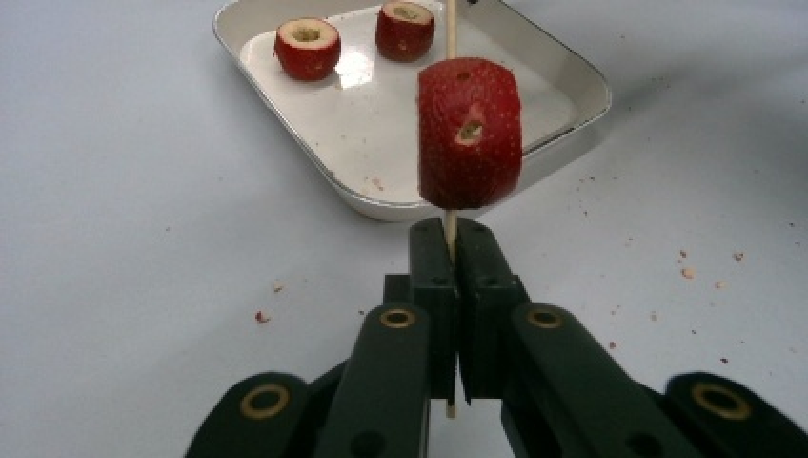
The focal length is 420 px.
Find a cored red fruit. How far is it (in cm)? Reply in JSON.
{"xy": [469, 107], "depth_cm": 7.0}
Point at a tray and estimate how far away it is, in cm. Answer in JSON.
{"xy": [349, 113], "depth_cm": 18.5}
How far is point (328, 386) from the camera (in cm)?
6.4
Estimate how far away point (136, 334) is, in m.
0.12
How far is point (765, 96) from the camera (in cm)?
24.8
